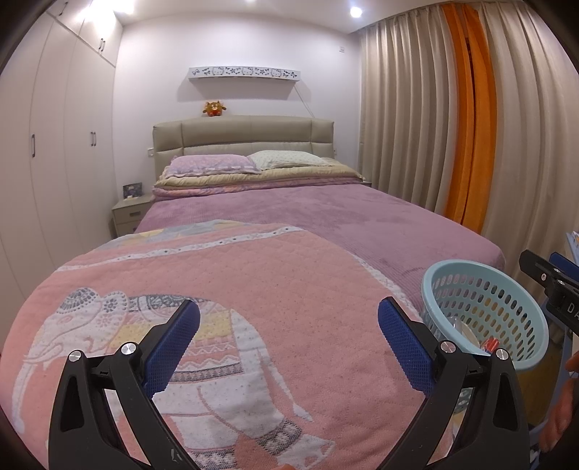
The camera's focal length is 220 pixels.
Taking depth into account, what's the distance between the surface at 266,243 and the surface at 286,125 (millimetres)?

1999 millimetres.

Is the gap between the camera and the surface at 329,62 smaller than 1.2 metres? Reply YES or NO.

NO.

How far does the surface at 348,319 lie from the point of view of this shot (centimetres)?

20.7 centimetres.

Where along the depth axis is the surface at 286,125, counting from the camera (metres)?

1.988 metres.

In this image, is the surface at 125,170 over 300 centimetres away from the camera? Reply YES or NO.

NO.

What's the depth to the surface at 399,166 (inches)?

76.2 inches.

